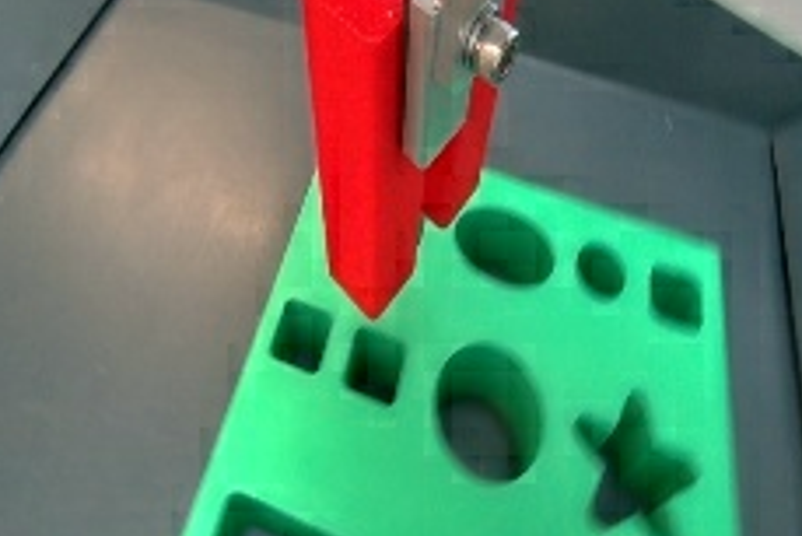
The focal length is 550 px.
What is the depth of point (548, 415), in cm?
26.2
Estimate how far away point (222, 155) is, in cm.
40.0
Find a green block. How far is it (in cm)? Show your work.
Position in the image: (530, 446)
Endpoints: (229, 411), (730, 411)
Size in pixels = 730 - 229 = 501 px
Physical size ≈ 24.3 cm
Distance = focal length × physical size / size in pixels = 550 × 24.3 / 501 = 26.7 cm
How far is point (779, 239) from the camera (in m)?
0.37
